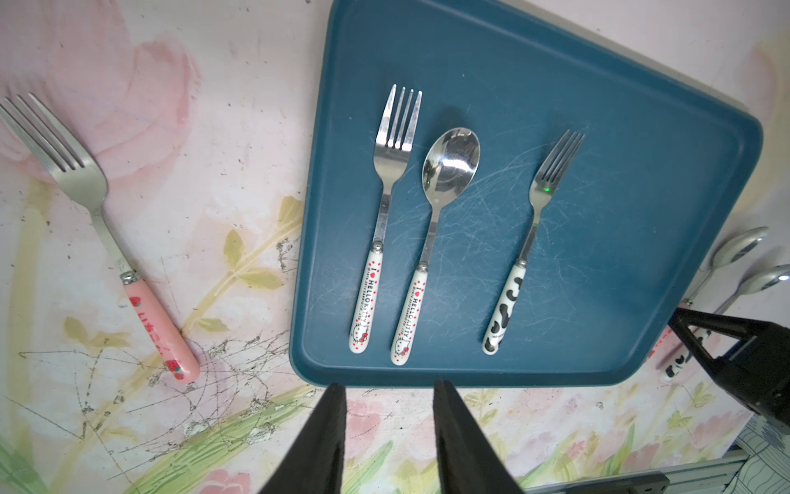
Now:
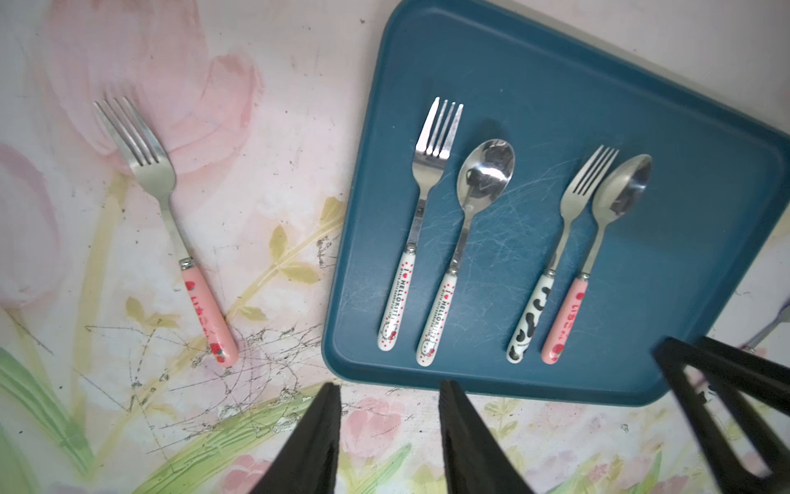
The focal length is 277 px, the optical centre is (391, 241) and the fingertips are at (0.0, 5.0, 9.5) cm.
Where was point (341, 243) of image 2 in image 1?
[302, 244]
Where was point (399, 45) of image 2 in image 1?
[350, 27]
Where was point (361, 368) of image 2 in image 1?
[333, 372]
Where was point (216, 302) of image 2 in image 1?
[169, 316]
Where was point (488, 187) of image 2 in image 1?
[453, 179]
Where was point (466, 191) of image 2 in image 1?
[431, 184]
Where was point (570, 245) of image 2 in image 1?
[541, 233]
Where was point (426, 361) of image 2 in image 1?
[401, 360]
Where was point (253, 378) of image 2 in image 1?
[219, 392]
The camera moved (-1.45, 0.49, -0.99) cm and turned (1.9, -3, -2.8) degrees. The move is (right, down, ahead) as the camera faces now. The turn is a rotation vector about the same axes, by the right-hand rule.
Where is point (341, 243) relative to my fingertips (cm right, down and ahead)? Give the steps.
In image 1: (302, 244)
Lens distortion: small
Without the rotation = (302, 244) rotated by (-1.9, 3, 2.8) degrees = (317, 249)
Shift in x = 317 - 341 = -24 px
Pixels from centre = 317 - 391 = -74 px
Depth = (focal length · move right - pixels from centre · move ahead) / shift = (277 · (-1.45) - (-74) · (-0.99)) / (-24) = (-401.65 - 73.26) / (-24) = -474.91 / (-24) = 19.8 cm
Right of the camera = (x - centre x) · depth / focal length = (341 - 391) · 19.8 / 277 = -3.6 cm
Down from the camera = (y - centre y) · depth / focal length = (243 - 241) · 19.8 / 277 = 0.1 cm
Offset = (right, down, depth) - fingertips = (-3.6, 0.1, 19.8) - (0.0, 5.0, 9.5) = (-3.6, -4.9, 10.3) cm
Would closing now pinch that exact spot? no
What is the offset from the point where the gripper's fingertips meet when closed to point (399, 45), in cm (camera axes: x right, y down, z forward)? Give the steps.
In image 1: (350, 27)
Lens distortion: small
Without the rotation = (350, 27) rotated by (-1.9, 3, 2.8) degrees = (375, 41)
Shift in x = 375 - 399 = -24 px
Pixels from centre = 375 - 391 = -16 px
Depth = (focal length · move right - pixels from centre · move ahead) / shift = (277 · (-1.45) - (-16) · (-0.99)) / (-24) = (-401.65 - 15.84) / (-24) = -417.49 / (-24) = 17.4 cm
Right of the camera ≈ 0.5 cm
Down from the camera ≈ -11.6 cm
Offset = (right, down, depth) - fingertips = (0.5, -11.6, 17.4) - (0.0, 5.0, 9.5) = (0.5, -16.6, 7.9) cm
Would closing now pinch that exact spot? no
